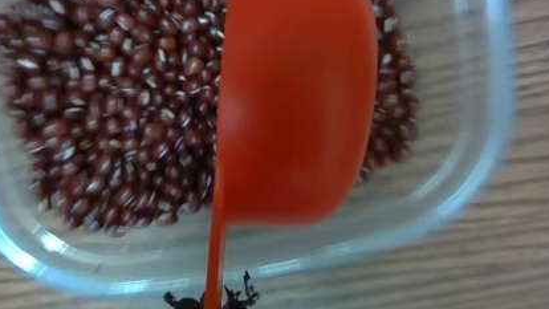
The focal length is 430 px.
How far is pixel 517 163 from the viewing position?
8.25 inches

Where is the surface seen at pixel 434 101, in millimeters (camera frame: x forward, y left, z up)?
(200, -69, 23)

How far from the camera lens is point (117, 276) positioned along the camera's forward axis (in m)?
0.201

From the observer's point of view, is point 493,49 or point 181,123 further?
point 493,49

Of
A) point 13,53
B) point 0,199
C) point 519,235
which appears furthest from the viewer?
point 519,235

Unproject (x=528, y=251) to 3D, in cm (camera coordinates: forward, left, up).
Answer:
(21.9, -12.0, -4.6)

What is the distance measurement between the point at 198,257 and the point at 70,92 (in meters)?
0.099

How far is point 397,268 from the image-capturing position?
21.4 centimetres

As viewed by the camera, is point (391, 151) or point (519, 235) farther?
point (519, 235)

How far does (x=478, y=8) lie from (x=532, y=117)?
0.055 metres

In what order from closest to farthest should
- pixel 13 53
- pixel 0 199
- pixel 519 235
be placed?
1. pixel 13 53
2. pixel 0 199
3. pixel 519 235

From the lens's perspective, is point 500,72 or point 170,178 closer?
point 170,178

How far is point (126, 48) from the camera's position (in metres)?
0.145

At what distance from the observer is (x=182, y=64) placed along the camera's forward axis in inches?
5.84

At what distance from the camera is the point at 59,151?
14.6 centimetres

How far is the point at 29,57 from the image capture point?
0.141 metres

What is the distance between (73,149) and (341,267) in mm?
134

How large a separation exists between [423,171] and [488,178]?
0.030 metres

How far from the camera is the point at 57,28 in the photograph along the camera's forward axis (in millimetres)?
141

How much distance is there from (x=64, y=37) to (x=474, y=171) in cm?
18.2

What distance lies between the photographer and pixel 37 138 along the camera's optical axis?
14.5 cm

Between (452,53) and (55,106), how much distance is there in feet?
0.539

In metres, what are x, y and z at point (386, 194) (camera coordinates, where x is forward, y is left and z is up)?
(0.206, -0.051, -0.019)
